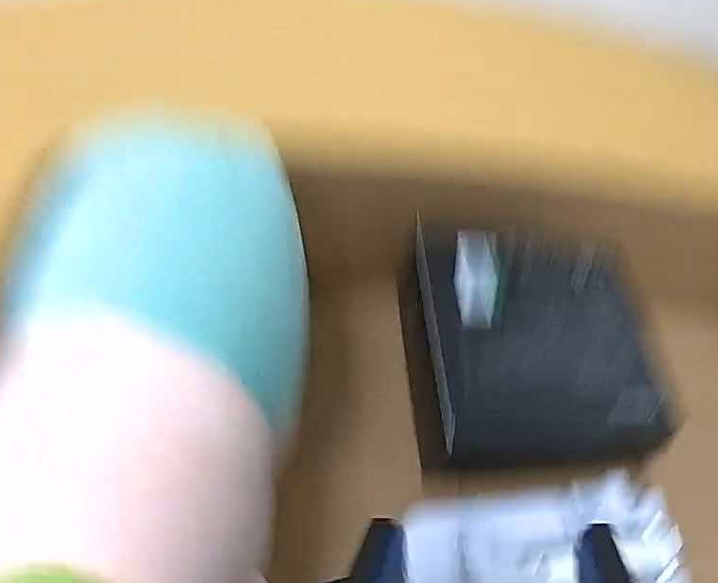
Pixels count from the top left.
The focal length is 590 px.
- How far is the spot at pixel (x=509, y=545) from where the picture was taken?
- approx. 188mm
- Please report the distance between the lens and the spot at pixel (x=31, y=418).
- approx. 127mm
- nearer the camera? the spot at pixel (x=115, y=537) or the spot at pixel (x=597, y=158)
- the spot at pixel (x=115, y=537)
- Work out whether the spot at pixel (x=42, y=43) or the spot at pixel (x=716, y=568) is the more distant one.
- the spot at pixel (x=42, y=43)
